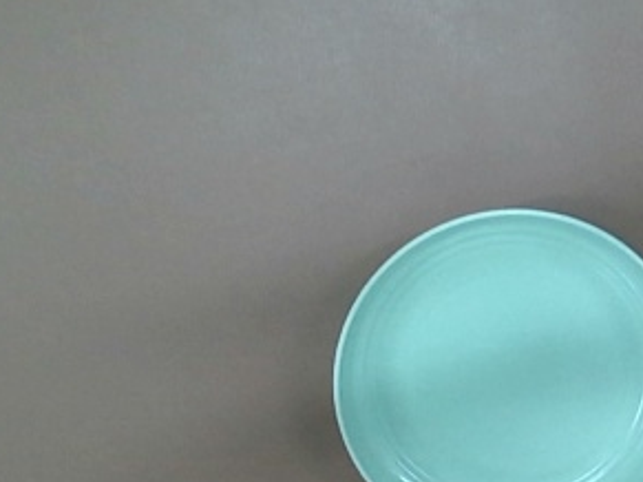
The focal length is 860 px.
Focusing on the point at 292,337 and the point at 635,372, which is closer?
the point at 635,372

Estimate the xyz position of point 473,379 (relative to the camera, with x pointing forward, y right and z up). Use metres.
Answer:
(0.483, 0.088, -0.080)

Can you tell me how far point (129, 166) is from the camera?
49.9 centimetres

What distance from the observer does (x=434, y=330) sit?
1.586 feet

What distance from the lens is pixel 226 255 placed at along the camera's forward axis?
49.9cm

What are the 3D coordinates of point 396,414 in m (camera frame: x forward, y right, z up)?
(0.491, 0.044, -0.101)

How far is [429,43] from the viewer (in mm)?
466

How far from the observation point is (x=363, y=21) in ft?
1.541

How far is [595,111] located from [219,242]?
22.1 centimetres

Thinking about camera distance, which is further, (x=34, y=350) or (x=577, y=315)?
(x=34, y=350)

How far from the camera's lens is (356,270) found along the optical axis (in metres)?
0.489

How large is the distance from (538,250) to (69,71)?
0.274 metres

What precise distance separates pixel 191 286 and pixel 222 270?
0.020 meters

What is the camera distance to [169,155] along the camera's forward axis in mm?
495

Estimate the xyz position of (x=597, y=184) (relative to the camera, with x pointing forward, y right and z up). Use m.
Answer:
(0.463, 0.153, 0.031)

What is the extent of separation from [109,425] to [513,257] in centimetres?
25.9

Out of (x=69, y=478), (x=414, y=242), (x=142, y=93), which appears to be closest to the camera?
(x=414, y=242)

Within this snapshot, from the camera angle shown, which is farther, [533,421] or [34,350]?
[34,350]

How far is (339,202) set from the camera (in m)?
0.485

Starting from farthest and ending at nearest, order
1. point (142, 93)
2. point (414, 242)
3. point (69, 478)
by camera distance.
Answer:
1. point (69, 478)
2. point (142, 93)
3. point (414, 242)

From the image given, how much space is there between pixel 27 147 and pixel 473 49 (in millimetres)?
252

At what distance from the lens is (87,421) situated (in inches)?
20.65

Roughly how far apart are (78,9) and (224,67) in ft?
0.271
